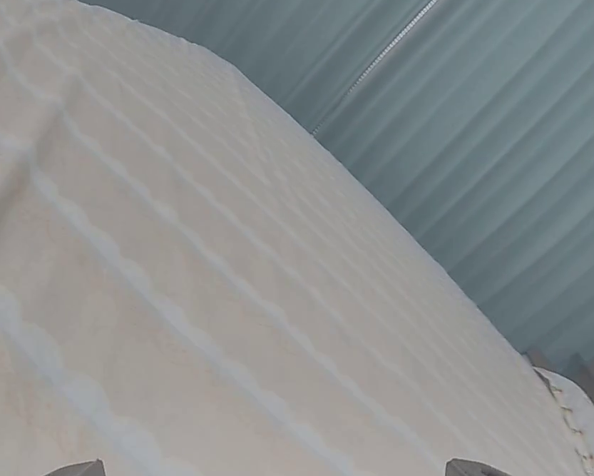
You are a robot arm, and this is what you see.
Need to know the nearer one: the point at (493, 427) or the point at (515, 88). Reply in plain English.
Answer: The closer one is the point at (493, 427).
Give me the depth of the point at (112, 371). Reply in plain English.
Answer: The point at (112, 371) sits about 0.5 ft away.
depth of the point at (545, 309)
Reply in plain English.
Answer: Roughly 4.6 ft from the viewpoint.
